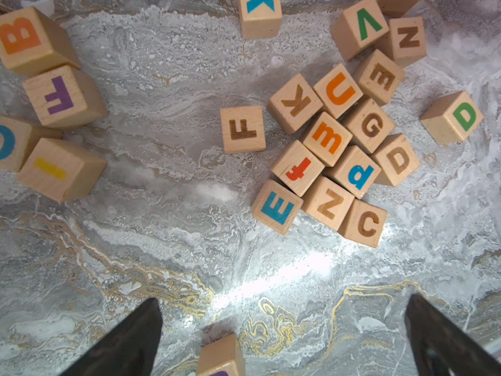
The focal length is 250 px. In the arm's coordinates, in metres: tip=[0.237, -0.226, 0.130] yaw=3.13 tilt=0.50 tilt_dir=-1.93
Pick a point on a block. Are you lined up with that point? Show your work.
Block: pixel (4, 138)
Spot straight below the gripper: (259, 229)
Error right in the picture ≈ -0.160 m
Error up in the picture ≈ 0.067 m
Picture right, in the arm's axes = (cos(yaw), sin(yaw)) = (cos(3.13), sin(3.13)) = (-1.000, 0.012)
Picture up, in the arm's axes = (-sin(yaw), cos(yaw)) = (-0.012, -1.000)
Move = error right * picture right + error up * picture up = -0.160 * (-1.000, 0.012) + 0.067 * (-0.012, -1.000) = (0.159, -0.069) m
New position = tip + move = (0.237, -0.226) + (0.159, -0.069) = (0.396, -0.295) m
Length of the move = sqrt(0.159^2 + (-0.069)^2) = 0.173 m
Lined up (within 0.02 m)? 0.173 >= 0.02, so no
